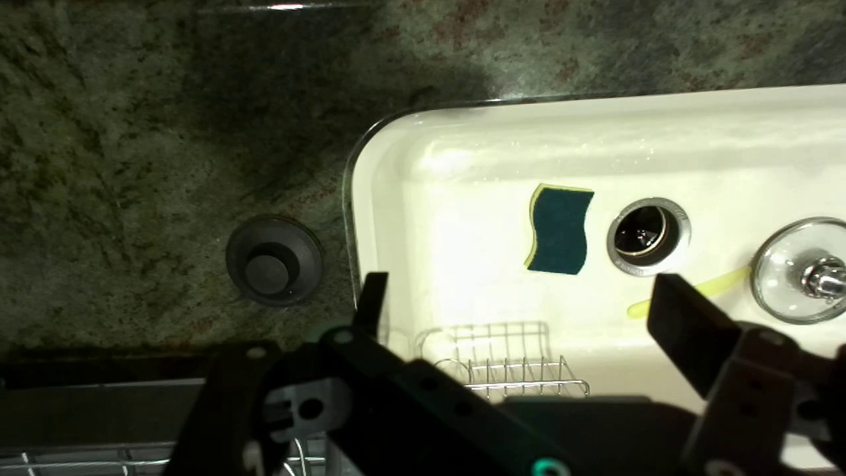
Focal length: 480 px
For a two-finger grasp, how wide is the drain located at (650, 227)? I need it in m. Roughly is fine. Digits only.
0.11
